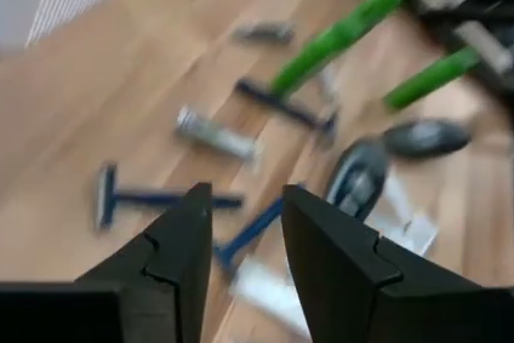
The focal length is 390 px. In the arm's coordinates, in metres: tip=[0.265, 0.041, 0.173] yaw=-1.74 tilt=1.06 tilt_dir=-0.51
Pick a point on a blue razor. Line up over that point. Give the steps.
Blue razor: pixel (149, 199)
Spot straight below the gripper: (85, 315)
Offset right in the picture: about 0.027 m
Offset up in the picture: about 0.077 m
Picture right, in the arm's axes = (cos(yaw), sin(yaw)) = (cos(-1.74), sin(-1.74)) = (-0.168, -0.986)
Picture up, in the arm's axes = (-sin(yaw), cos(yaw)) = (0.986, -0.168)
Move = offset right * picture right + offset up * picture up = 0.027 * (-0.168, -0.986) + 0.077 * (0.986, -0.168) = (0.071, -0.040) m
New position = tip + move = (0.265, 0.041) + (0.071, -0.040) = (0.336, 0.001) m
Distance to move = sqrt(0.071^2 + (-0.040)^2) = 0.081 m
Already lined up (within 0.02 m)? 0.081 >= 0.02, so no
